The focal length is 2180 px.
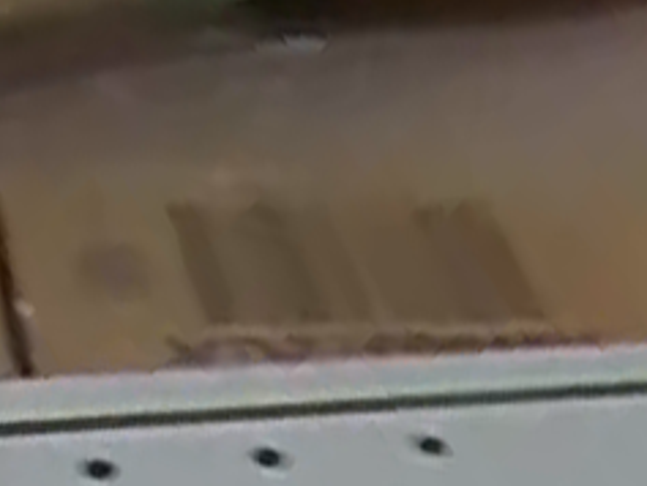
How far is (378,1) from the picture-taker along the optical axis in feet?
2.619

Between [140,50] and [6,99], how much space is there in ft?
0.230

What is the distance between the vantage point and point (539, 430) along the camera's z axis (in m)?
0.423

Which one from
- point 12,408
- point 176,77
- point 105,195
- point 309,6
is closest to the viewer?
point 12,408

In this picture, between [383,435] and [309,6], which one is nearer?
[383,435]

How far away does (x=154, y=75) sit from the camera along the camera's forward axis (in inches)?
27.02

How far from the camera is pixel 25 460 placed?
0.394 m

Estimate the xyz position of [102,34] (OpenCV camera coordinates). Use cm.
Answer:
(-7.1, -6.7, 69.9)

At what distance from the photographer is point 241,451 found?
40.4cm

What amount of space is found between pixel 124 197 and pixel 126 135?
0.168ft

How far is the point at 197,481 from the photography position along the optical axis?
1.320ft

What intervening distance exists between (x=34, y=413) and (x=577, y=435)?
0.106m

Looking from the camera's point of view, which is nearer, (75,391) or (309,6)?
(75,391)

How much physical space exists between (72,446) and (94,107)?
290 millimetres

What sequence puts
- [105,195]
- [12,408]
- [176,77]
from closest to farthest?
[12,408] < [105,195] < [176,77]

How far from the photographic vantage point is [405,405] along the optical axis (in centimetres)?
41.5

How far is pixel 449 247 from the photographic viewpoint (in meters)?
0.671

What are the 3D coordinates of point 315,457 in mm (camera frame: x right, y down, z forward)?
(-2, 40, 410)

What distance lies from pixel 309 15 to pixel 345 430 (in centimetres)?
38.6

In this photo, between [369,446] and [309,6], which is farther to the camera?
[309,6]

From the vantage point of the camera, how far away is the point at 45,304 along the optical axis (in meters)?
0.610

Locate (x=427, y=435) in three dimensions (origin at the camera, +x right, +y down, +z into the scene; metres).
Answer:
(0.019, 0.036, 0.415)

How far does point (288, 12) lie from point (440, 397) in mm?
372
